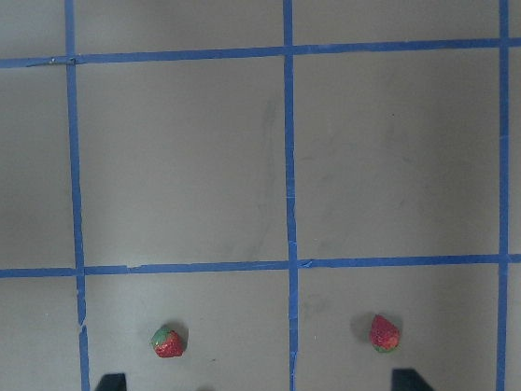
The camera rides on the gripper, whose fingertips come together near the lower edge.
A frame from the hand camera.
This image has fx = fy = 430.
What is the forward (approach-axis) distance from the jaw tips to the strawberries at 168,342 in cm? No need to be exact. Spell it out.
Answer:
Thirty centimetres
distance left right from fingers to the strawberries at 168,342 in cm? No need to be exact. Spell it out.
Answer:
Eight centimetres to the left
